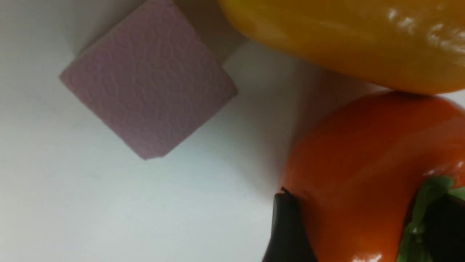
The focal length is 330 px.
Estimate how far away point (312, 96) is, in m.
0.14
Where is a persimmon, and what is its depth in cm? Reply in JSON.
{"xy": [363, 145], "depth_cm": 10.3}
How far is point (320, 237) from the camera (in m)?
0.10
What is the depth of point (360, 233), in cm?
10.0
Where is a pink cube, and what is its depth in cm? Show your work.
Location: (145, 83)
Opposite edges: (109, 32), (192, 133)
Apparent span = sqrt((192 - 109)^2 + (133 - 32)^2) = 131 px
Physical span: about 3.4 cm
Distance = focal length * physical span / apparent span = 330 * 3.4 / 131 = 8.6 cm
